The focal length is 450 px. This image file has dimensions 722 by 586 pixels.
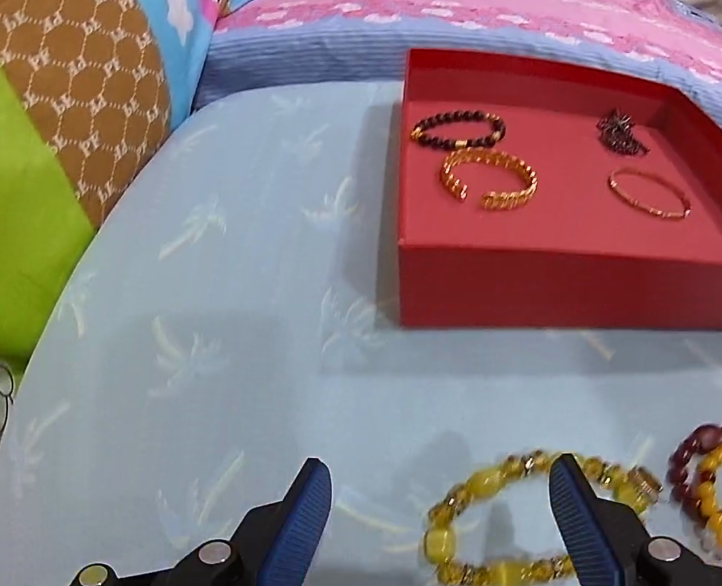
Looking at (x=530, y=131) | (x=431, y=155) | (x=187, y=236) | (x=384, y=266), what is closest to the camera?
(x=384, y=266)

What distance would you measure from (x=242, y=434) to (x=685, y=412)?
19.0 centimetres

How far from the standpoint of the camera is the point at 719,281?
0.493 ft

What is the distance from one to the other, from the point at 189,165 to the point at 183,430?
0.694 feet

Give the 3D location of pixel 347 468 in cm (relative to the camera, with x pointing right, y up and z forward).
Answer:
(-0.6, -6.4, 15.6)

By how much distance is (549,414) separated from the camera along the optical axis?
0.162 metres

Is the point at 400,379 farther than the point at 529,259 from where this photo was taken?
Yes

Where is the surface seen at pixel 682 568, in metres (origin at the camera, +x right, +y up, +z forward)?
(0.055, -0.048, 0.052)

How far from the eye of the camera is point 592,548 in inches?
2.70

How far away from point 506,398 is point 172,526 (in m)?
0.143

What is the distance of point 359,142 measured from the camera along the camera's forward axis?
1.005 ft

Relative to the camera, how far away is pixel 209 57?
42.3 cm

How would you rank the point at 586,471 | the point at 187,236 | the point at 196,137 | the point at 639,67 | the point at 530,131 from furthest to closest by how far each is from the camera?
the point at 639,67 > the point at 196,137 > the point at 530,131 > the point at 187,236 > the point at 586,471

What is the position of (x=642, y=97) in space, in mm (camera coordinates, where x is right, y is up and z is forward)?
(233, 182, 308)

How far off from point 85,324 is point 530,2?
2.199 ft

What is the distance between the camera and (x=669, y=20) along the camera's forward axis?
24.85 inches

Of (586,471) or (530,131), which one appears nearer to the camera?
(586,471)

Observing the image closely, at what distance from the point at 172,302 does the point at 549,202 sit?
0.719ft

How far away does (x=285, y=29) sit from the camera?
41.6cm

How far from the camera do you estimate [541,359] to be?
0.179 m

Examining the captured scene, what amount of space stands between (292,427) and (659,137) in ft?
1.236

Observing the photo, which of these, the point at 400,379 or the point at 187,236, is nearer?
the point at 400,379

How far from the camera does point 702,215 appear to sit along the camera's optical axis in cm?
24.2
